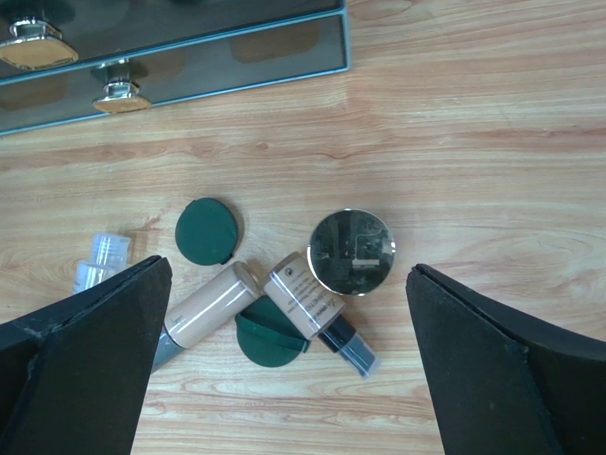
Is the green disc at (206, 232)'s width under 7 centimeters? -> yes
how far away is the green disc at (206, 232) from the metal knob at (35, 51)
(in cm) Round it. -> approx. 16 centimeters
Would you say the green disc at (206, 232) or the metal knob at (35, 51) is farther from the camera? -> the green disc
